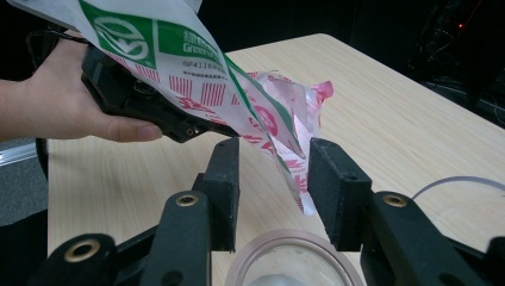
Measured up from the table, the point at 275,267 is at 0.07 m.
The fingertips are 0.17 m off the table.
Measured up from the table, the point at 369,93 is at 0.00 m.
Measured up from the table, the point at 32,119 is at 0.12 m.
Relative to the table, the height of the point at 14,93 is 0.14 m.
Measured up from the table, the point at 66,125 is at 0.12 m.
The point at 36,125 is 0.12 m above the table.
